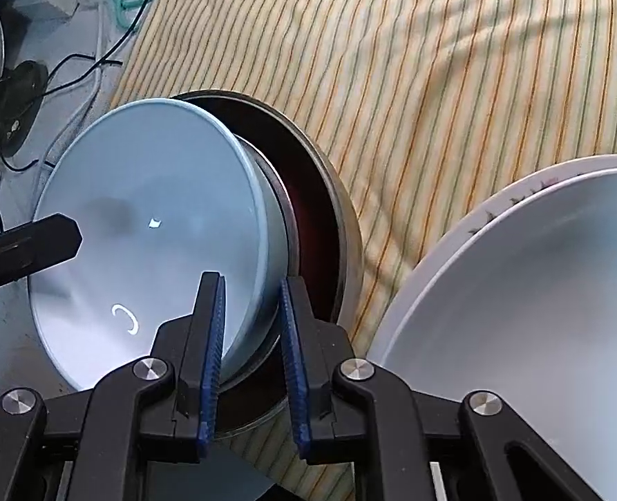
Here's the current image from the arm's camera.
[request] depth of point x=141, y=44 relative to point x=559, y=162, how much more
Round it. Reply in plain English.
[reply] Point x=141, y=44 is farther by 5 in.
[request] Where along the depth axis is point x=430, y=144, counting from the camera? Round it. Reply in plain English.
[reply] It's roughly 8 in from the lens.
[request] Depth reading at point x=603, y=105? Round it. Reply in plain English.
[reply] Close to 6 in.
